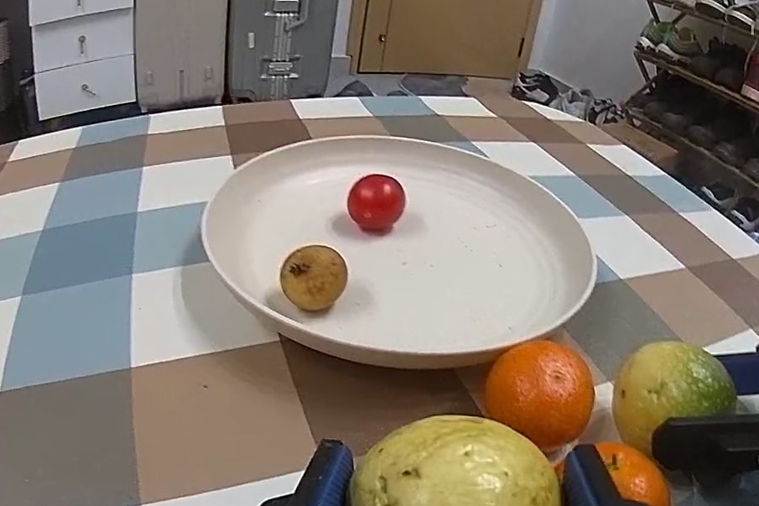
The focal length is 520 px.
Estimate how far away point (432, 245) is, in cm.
32.5
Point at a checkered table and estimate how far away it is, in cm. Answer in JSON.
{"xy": [50, 315], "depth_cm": 21.9}
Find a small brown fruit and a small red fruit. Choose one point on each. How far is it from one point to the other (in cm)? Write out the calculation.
Small brown fruit: at (314, 277), depth ≈ 24.8 cm
Small red fruit: at (376, 200), depth ≈ 30.8 cm
Offset in the image plane ≈ 5.6 cm
Depth offset = 30.8 - 24.8 = 6.0 cm
Total distance = √(offset in the image plane² + depth offset²) = √(5.6² + 6.0²) = 8.2 cm
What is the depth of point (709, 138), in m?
1.662
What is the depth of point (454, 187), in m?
0.378
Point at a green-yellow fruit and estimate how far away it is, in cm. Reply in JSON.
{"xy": [673, 392], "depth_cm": 19.6}
